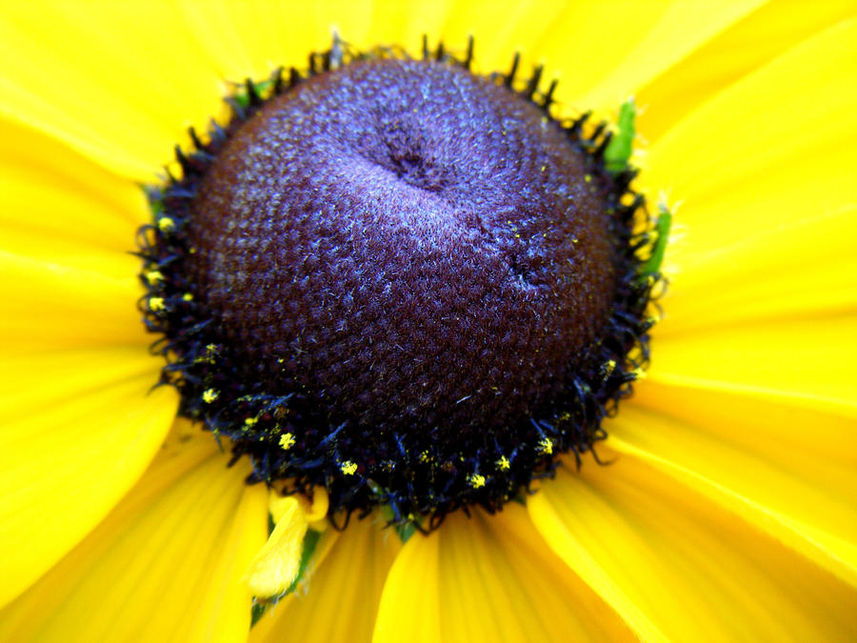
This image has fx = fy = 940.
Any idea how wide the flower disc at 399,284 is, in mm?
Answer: 18 millimetres
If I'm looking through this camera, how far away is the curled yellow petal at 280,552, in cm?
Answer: 3.1 centimetres
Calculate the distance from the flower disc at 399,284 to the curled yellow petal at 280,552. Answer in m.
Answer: 0.010 metres
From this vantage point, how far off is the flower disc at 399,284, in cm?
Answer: 3.2 centimetres
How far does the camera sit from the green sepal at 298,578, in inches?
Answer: 1.3 inches
